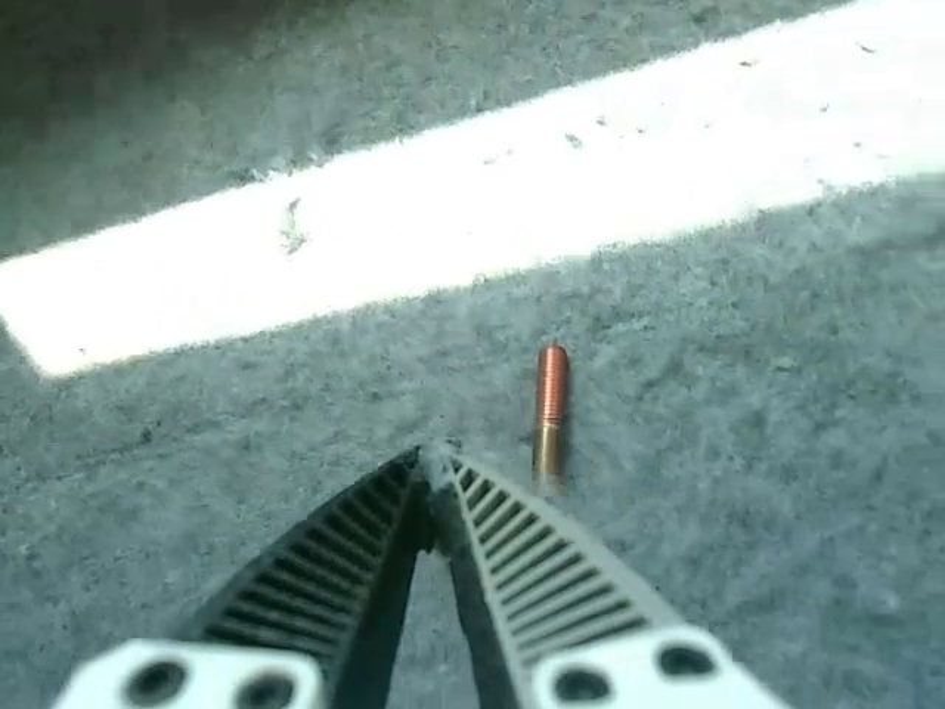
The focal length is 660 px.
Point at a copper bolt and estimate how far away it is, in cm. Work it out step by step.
Position in the image: (552, 358)
Opposite edges: (547, 489), (553, 344)
Span in pixels = √((553 - 547)² + (489 - 344)²) = 145 px
Actual span ≈ 4.9 cm
Distance = focal length × actual span / span in pixels = 660 × 4.9 / 145 = 22.3 cm
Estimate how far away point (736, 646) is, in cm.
19.6
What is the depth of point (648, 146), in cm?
25.4
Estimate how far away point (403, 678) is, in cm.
21.1
